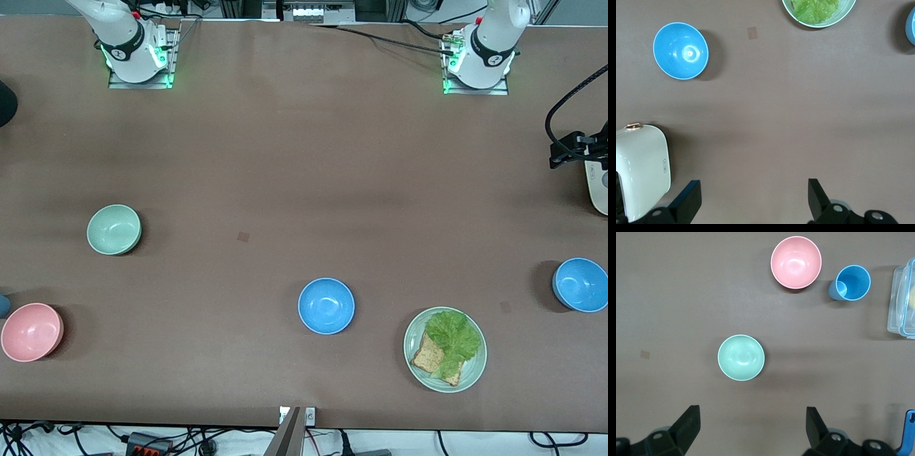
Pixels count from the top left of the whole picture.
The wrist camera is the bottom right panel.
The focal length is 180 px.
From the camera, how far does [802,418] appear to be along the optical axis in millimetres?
586

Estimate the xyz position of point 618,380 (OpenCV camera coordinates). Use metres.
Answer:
(-0.490, 0.119, 0.592)

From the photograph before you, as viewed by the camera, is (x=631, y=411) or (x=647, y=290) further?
(x=631, y=411)

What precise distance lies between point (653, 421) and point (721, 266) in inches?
22.02

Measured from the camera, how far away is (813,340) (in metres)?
0.554

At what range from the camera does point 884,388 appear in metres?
0.564

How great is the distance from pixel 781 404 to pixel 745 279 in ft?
1.328

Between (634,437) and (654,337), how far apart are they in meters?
0.358

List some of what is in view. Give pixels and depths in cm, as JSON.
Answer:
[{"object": "blue cup", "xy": [852, 282], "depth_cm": 49.1}, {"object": "pink bowl", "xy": [796, 262], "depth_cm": 51.4}, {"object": "pale green bowl", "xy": [741, 358], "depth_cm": 56.5}]

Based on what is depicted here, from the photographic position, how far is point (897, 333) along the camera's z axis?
1.781ft

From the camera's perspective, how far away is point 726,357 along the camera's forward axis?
545mm

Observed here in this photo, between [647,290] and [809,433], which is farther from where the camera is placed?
[647,290]

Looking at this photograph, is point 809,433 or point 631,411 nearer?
point 809,433

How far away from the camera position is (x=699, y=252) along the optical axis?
0.534 metres

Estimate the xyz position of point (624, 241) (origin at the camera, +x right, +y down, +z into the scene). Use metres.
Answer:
(-0.425, -0.310, 0.537)

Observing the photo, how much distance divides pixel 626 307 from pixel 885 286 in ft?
2.601

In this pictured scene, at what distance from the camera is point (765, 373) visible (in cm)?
57.4

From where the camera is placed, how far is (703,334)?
1.853 feet
